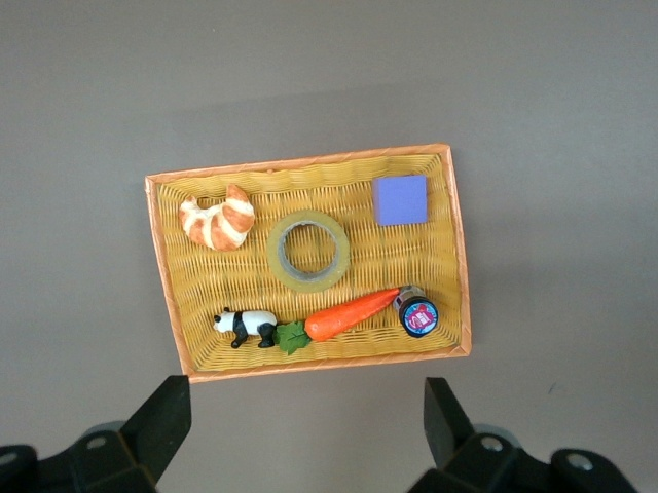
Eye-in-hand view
(1) Which is the far one, the surface at (569, 266) or the surface at (128, 451)?
A: the surface at (128, 451) B: the surface at (569, 266)
Solution: B
(2) Can you tell how far the surface at (434, 367) is from the camera?
A: 60 cm B: 124 cm
Solution: A
(3) Does the surface at (68, 222) fall at a range of less than 130 cm from the camera?
A: Yes B: No
Solution: A
(4) Please report the distance between the lens and the surface at (574, 183).
A: 157 cm B: 260 cm C: 57 cm D: 94 cm
Solution: C
(5) What distance is the surface at (261, 476) from the camera at?
A: 136 cm B: 63 cm
Solution: B
(6) Let me know the depth of the surface at (440, 266).
A: 109 cm B: 55 cm
Solution: B
